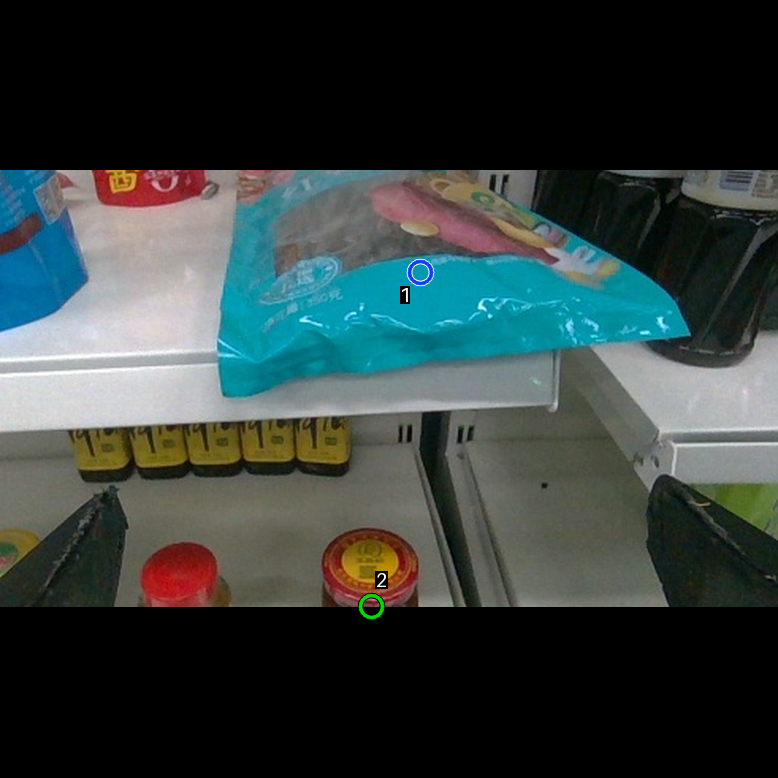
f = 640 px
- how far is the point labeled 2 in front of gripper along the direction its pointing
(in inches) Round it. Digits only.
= 9
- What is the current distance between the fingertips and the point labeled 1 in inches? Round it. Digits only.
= 8
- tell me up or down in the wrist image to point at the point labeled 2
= down
